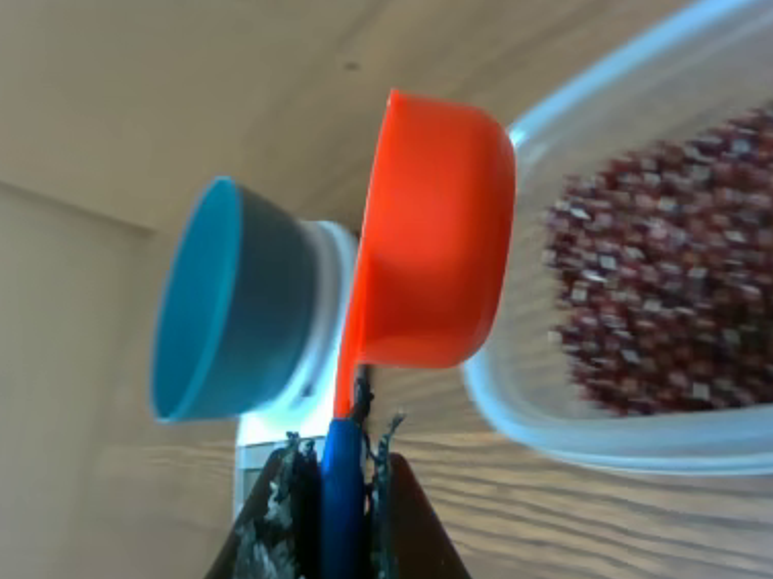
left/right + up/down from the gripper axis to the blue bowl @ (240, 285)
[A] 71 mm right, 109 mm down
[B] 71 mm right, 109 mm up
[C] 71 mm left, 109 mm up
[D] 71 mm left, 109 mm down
[D] 71 mm left, 109 mm down
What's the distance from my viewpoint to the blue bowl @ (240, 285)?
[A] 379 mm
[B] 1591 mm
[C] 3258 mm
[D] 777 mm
[A] 379 mm
